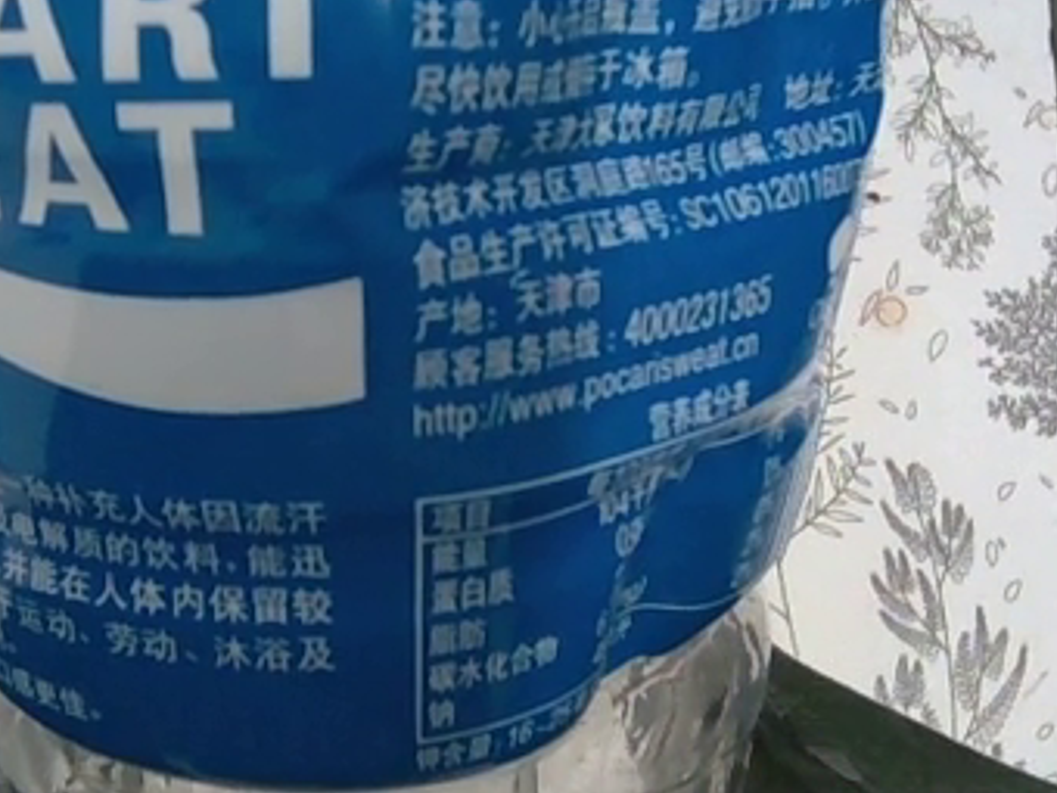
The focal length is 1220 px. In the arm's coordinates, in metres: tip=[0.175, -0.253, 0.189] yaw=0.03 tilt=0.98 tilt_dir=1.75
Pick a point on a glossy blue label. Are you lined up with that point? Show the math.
Glossy blue label: pixel (327, 213)
Where the gripper would land if lowered straight down: (549, 568)
Offset right in the image ≈ 0.020 m, ignoring height (the point only appears left of the landing spot because of the viewpoint)
Offset up in the image ≈ 0.020 m
Image right, in the arm's axes = (cos(yaw), sin(yaw)) = (cos(0.03), sin(0.03)) = (1.000, 0.030)
Image up, in the arm's axes = (-sin(yaw), cos(yaw)) = (-0.030, 1.000)
Move = offset right * image right + offset up * image up = 0.020 * (1.000, 0.030) + 0.020 * (-0.030, 1.000) = (0.019, 0.021) m
Goal = tip + move = (0.175, -0.253) + (0.019, 0.021) = (0.194, -0.232) m
Length of the move = sqrt(0.019^2 + 0.021^2) = 0.028 m
Lined up (within 0.02 m)? 0.028 >= 0.02, so no
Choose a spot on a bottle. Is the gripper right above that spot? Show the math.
Bottle: pixel (343, 496)
Where the gripper would land if lowered straight down: (549, 568)
Offset right in the image ≈ 0.018 m, ignoring height (the point only appears left of the landing spot because of the viewpoint)
Offset up in the image ≈ 0.007 m
Image right, in the arm's axes = (cos(yaw), sin(yaw)) = (cos(0.03), sin(0.03)) = (1.000, 0.030)
Image up, in the arm's axes = (-sin(yaw), cos(yaw)) = (-0.030, 1.000)
Move = offset right * image right + offset up * image up = 0.018 * (1.000, 0.030) + 0.007 * (-0.030, 1.000) = (0.018, 0.008) m
Goal = tip + move = (0.175, -0.253) + (0.018, 0.008) = (0.193, -0.245) m
Length of the move = sqrt(0.018^2 + 0.008^2) = 0.01970 m
Lined up (within 0.02 m)? 0.01970 < 0.02, so yes
